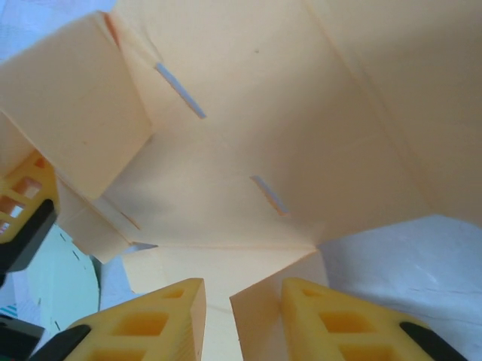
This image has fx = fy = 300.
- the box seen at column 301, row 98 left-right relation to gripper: right
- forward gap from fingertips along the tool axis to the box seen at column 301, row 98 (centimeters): 6.5
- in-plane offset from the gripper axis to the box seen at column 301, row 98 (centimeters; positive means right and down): [2.6, -4.8]
